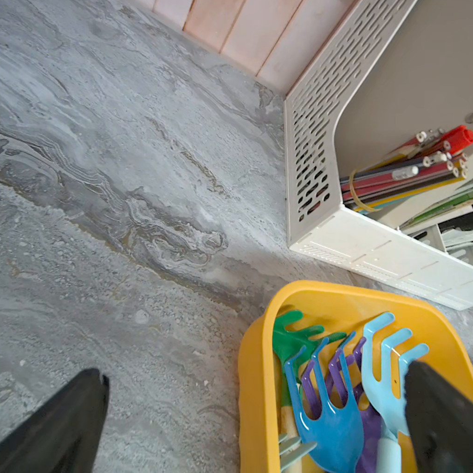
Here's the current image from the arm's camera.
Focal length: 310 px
The TCP reaches the light blue hand rake seen at x=389, y=406 after a tool-frame translation of 11cm right, 16cm down and 9cm forward.
